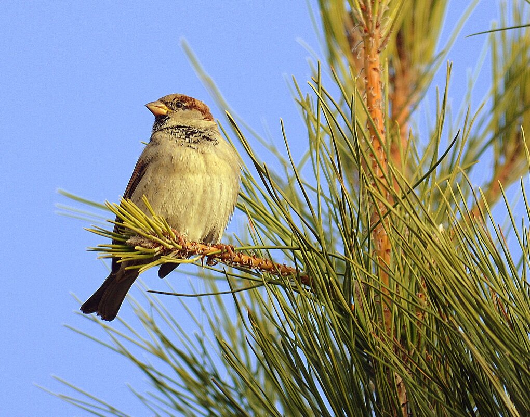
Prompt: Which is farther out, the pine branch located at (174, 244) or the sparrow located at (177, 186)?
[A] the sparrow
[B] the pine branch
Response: A

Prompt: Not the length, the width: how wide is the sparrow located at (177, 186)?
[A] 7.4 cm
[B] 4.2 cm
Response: A

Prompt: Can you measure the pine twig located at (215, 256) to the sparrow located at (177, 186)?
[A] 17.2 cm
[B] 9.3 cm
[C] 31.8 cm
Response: A

